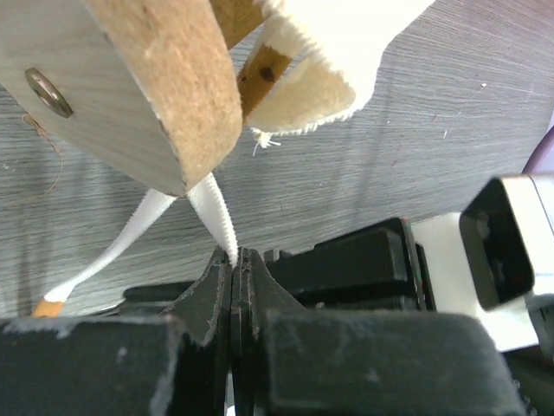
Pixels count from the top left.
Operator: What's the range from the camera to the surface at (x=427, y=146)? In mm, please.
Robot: Depth: 394 mm.
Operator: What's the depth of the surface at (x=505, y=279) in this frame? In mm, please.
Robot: About 141 mm.
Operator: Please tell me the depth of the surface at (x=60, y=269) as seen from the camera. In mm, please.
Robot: About 178 mm.
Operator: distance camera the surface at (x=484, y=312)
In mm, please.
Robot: About 155 mm.
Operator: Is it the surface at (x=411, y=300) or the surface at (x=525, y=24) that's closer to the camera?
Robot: Closer: the surface at (x=411, y=300)
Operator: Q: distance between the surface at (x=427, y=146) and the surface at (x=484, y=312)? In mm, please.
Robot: Roughly 270 mm.
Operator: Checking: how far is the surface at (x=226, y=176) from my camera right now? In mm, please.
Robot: It's about 233 mm away.
